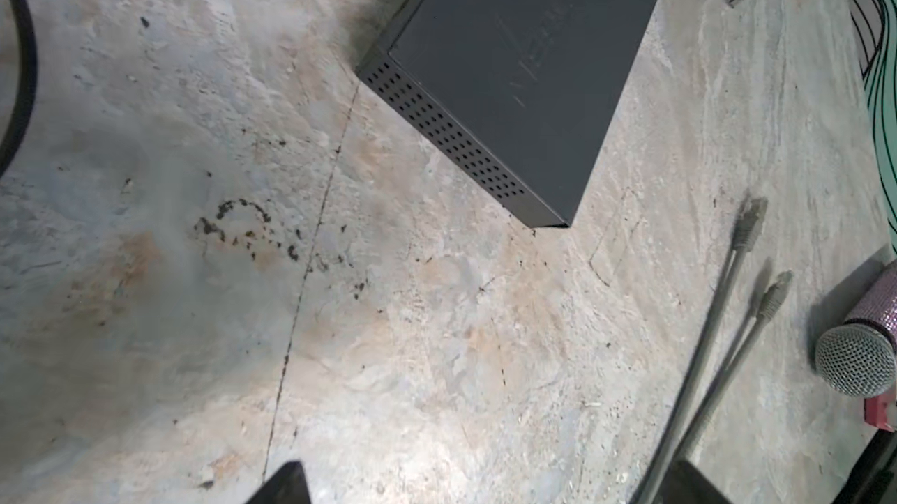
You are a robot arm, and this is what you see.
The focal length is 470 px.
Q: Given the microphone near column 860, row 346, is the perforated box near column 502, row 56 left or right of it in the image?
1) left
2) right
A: 1
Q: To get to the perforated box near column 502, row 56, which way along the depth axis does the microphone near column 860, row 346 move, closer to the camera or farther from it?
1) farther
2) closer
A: 2
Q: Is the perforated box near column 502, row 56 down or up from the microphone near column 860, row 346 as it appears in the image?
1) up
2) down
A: 1
